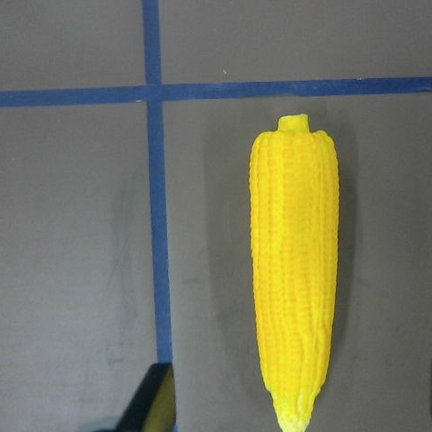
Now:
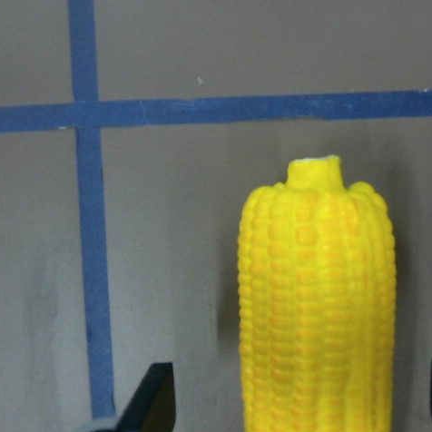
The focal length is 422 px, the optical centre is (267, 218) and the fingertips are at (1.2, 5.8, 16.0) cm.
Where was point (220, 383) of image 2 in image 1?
[235, 262]
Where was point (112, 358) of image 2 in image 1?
[167, 247]
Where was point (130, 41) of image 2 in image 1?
[181, 47]
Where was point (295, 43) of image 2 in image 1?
[282, 50]
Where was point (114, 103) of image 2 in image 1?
[171, 85]
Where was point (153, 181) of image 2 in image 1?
[195, 135]
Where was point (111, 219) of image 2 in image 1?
[168, 159]
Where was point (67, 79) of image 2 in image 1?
[142, 69]
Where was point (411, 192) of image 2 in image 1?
[352, 141]
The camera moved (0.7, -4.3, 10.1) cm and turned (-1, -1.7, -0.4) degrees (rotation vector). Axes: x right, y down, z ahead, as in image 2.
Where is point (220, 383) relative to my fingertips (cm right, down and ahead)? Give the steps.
Match in image 1: (235, 262)
Lens distortion: small
With the camera's turn undone = (235, 262) rotated by (1, 1.7, 0.4) degrees = (247, 254)
Parallax in y = 254 - 383 = -129 px
Pixels from centre = 254 - 218 = 36 px
Depth = (focal length * move down - pixels from centre * move ahead) / parallax = (422 * (-4.3) - 36 * 10.1) / (-129) = (-1814.6 - 363.6) / (-129) = -2178.2 / (-129) = 16.9 cm
Right of the camera = (x - centre x) * depth / focal length = (220 - 267) * 16.9 / 422 = -1.9 cm
Down from the camera = (y - centre y) * depth / focal length = (383 - 218) * 16.9 / 422 = 6.6 cm
Offset = (right, down, depth) - fingertips = (-1.9, 6.6, 16.9) - (1.2, 5.8, 16.0) = (-3.1, 0.8, 0.9) cm
Between the fingers? maybe
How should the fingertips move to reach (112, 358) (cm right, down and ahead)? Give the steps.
Match in image 1: (167, 247)
Lens distortion: small
With the camera's turn undone = (167, 247) rotated by (1, 1.7, 0.4) degrees = (180, 239)
Parallax in y = 239 - 358 = -119 px
Pixels from centre = 239 - 218 = 21 px
Depth = (focal length * move down - pixels from centre * move ahead) / parallax = (422 * (-4.3) - 21 * 10.1) / (-119) = (-1814.6 - 212.1) / (-119) = -2026.7 / (-119) = 17.0 cm
Right of the camera = (x - centre x) * depth / focal length = (112 - 267) * 17.0 / 422 = -6.2 cm
Down from the camera = (y - centre y) * depth / focal length = (358 - 218) * 17.0 / 422 = 5.6 cm
Offset = (right, down, depth) - fingertips = (-6.2, 5.6, 17.0) - (1.2, 5.8, 16.0) = (-7.4, -0.2, 1.0) cm
Between the fingers? no
